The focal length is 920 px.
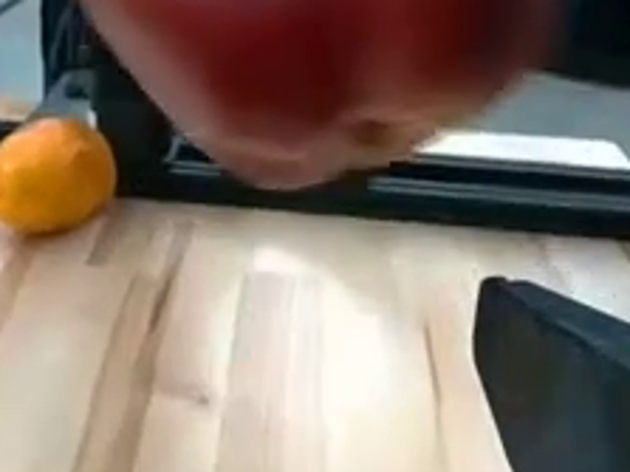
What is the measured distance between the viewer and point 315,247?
0.564 meters

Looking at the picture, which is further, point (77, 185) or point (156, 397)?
point (77, 185)

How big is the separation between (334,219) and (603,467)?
1.670ft

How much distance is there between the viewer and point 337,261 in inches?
21.60

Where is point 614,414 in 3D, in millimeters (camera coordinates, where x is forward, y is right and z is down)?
(90, 26, 16)

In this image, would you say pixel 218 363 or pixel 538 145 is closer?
pixel 218 363

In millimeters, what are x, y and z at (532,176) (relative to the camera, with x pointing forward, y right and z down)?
(652, 141, -41)

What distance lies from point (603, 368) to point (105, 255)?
17.92 inches

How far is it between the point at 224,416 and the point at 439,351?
4.86 inches

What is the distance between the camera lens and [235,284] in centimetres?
51.3

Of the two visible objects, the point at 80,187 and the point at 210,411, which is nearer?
the point at 210,411

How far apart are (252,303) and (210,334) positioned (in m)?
0.041

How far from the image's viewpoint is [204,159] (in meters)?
0.620

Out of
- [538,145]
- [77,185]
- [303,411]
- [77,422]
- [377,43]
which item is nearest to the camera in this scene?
[377,43]

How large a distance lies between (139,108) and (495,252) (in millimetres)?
235

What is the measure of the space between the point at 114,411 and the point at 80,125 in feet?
0.703

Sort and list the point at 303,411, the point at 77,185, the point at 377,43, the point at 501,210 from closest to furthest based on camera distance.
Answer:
the point at 377,43 < the point at 303,411 < the point at 77,185 < the point at 501,210

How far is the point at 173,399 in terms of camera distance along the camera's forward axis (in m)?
0.410

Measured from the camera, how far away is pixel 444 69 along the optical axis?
0.097 meters

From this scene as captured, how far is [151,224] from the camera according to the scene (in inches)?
22.31

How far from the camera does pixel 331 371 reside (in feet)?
1.470

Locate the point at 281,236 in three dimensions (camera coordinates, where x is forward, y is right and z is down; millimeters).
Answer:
(571, -23, 0)

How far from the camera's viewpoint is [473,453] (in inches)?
16.00
